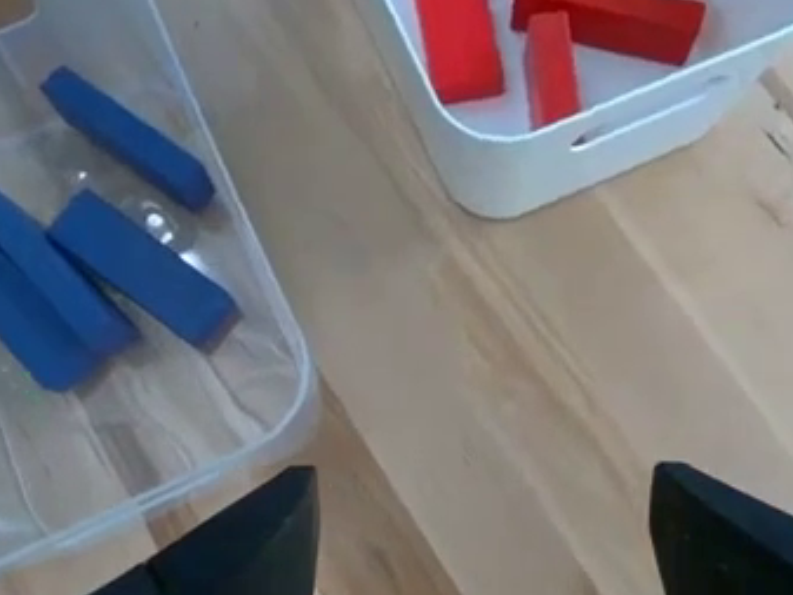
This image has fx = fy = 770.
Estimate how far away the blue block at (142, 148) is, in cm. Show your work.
Physical size ≈ 8.2 cm
Endpoints: (48, 80), (212, 198)
Size in the image = √((212 - 48)² + (198 - 80)²) = 202 px
Depth = focal length · physical size / size in the image = 770 · 8.2 / 202 = 31.3 cm
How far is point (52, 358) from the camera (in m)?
0.290
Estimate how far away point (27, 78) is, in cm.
33.6
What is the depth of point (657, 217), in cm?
31.4
